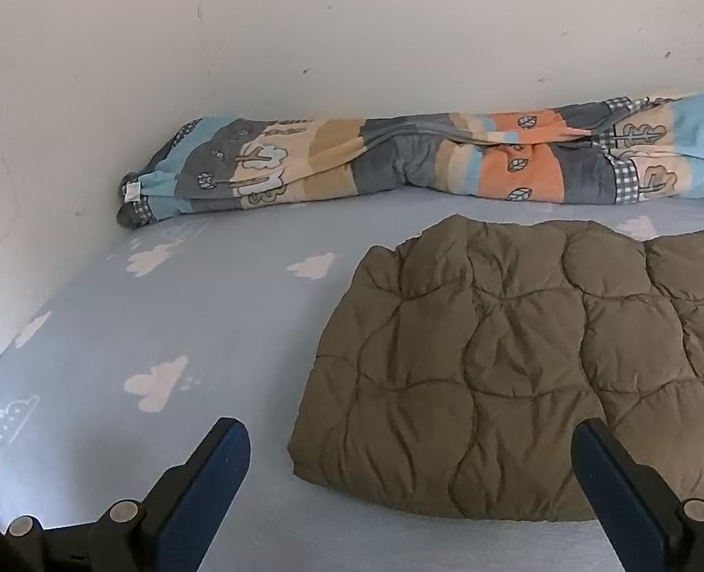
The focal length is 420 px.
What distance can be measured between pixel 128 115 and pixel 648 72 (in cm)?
151.4

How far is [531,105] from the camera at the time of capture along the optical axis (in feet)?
3.63

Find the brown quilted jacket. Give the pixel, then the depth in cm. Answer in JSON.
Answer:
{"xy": [570, 380], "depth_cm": 26.9}

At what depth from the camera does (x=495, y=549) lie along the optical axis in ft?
0.83

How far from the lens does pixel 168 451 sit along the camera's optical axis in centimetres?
38.3

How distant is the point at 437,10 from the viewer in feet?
3.34

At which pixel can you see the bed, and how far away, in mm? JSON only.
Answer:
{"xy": [197, 326], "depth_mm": 565}

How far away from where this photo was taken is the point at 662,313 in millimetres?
282

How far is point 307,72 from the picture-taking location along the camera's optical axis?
1.22 metres

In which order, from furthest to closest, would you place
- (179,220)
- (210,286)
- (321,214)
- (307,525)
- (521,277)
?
(179,220) → (321,214) → (210,286) → (521,277) → (307,525)

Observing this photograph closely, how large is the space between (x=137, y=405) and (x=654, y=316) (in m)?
0.55

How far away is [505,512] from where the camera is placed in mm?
237

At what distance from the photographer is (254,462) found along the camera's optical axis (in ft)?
1.19

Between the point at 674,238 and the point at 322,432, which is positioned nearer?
the point at 322,432

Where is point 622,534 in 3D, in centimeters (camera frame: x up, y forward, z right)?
(-5.6, 6.6, 5.8)

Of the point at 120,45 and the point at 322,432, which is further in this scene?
the point at 120,45

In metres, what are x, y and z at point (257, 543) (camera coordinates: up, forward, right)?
(-0.207, 0.289, -0.084)

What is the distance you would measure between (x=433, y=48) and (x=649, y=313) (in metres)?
1.09

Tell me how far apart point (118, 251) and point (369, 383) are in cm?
79.2
